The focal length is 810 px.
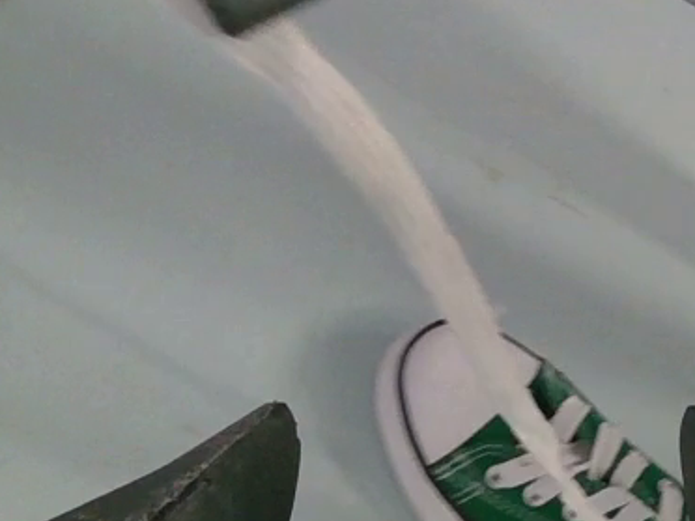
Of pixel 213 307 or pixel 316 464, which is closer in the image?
pixel 316 464

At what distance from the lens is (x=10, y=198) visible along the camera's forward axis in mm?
415

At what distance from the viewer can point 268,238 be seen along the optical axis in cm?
42.0

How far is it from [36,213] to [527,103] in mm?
283

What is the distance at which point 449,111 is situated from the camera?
48.8 centimetres

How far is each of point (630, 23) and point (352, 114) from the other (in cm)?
49.5

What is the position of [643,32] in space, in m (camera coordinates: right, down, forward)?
(0.212, -0.164, 0.559)

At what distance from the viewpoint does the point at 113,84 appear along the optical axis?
18.27 inches

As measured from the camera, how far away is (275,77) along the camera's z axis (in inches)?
5.12

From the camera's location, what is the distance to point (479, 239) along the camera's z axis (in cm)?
43.7

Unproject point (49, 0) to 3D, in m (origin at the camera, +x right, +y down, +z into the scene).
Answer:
(-0.161, -0.143, 0.494)

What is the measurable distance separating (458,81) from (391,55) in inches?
1.73

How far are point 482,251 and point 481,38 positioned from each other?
0.558 feet

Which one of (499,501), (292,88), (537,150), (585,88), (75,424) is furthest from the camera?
(585,88)

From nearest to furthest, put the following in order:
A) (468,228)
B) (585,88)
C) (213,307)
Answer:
(213,307) → (468,228) → (585,88)

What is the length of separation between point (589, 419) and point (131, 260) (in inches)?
8.89

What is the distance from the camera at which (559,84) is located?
515 mm

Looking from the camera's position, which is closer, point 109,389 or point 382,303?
point 109,389

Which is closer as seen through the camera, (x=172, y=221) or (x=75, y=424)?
(x=75, y=424)

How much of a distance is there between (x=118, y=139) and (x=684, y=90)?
0.361 meters

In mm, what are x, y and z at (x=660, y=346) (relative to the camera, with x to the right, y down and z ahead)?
(169, 46, 412)

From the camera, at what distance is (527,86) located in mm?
509

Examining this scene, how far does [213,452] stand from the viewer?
12.0 cm
